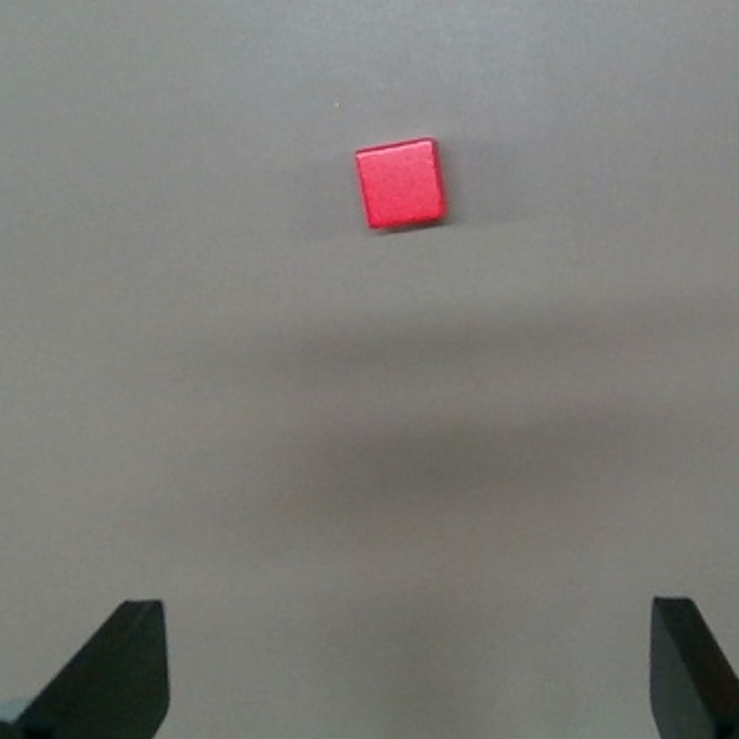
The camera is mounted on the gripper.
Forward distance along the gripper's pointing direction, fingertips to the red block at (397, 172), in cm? About 35.8 centimetres, forward only.
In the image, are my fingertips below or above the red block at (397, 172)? In the image, the fingertips are below the red block at (397, 172).
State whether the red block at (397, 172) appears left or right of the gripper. Left.
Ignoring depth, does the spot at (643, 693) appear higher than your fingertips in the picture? No.
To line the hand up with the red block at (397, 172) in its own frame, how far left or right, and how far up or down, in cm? It's 3.1 centimetres left and 11.5 centimetres up.
